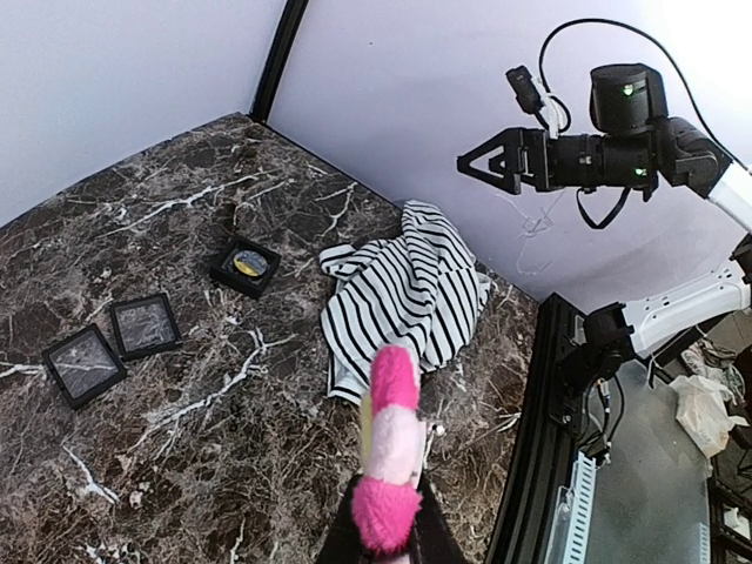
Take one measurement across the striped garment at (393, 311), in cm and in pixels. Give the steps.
Physical size ≈ 18.6 cm
Opposite edges: (358, 250), (428, 371)
Apparent size = √((428 - 358)² + (371 - 250)²) = 140 px
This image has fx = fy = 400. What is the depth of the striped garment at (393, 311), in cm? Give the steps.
Depth = focal length × physical size / apparent size = 400 × 18.6 / 140 = 53.1 cm
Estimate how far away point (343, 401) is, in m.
0.43
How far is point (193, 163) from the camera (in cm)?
58.5
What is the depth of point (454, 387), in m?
0.50
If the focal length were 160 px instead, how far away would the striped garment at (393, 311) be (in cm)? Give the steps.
Depth = focal length × physical size / apparent size = 160 × 18.6 / 140 = 21.3 cm
